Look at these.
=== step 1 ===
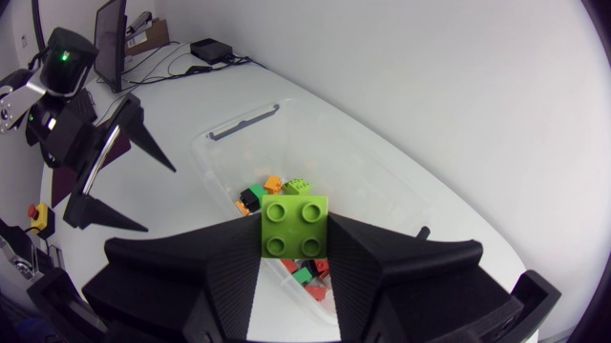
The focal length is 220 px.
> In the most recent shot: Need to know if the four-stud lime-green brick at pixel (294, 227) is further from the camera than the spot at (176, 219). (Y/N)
N
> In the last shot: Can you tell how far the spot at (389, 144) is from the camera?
Roughly 55.9 cm
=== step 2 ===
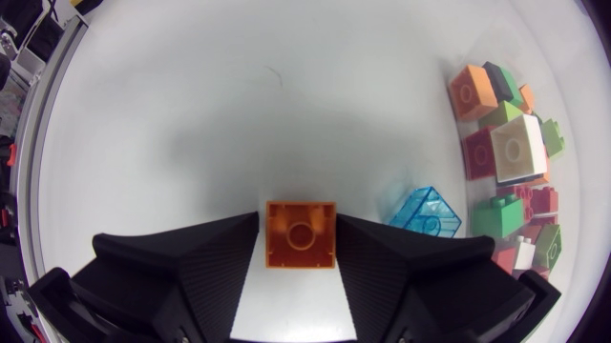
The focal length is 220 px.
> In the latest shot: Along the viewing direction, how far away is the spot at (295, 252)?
Roughly 11.1 cm
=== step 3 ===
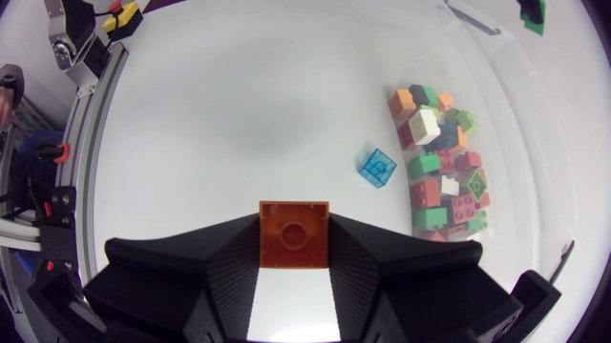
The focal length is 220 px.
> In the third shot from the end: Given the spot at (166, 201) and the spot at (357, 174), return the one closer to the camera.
The spot at (357, 174)
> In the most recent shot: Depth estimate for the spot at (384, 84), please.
Roughly 29.9 cm
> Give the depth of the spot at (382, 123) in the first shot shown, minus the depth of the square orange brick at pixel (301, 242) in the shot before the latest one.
45.8 cm
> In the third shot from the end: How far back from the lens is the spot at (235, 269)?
Roughly 5.9 cm
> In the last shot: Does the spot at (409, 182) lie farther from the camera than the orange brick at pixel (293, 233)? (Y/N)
Y
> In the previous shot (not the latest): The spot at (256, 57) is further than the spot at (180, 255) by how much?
Roughly 8.9 cm
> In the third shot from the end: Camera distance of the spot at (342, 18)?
Roughly 47.5 cm
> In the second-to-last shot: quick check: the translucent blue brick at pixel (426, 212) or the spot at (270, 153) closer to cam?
The translucent blue brick at pixel (426, 212)
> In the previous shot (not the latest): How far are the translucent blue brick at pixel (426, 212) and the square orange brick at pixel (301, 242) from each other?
Roughly 6.9 cm
